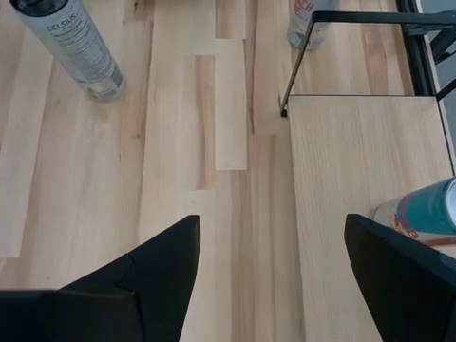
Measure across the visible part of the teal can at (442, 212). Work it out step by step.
True size ≈ 5.2 cm
Endpoints: (439, 181), (447, 245)
Apparent size = √((447 - 439)² + (245 - 181)²) = 64 px
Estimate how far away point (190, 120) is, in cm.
42.4
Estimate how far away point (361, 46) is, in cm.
47.3
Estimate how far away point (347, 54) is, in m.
0.467
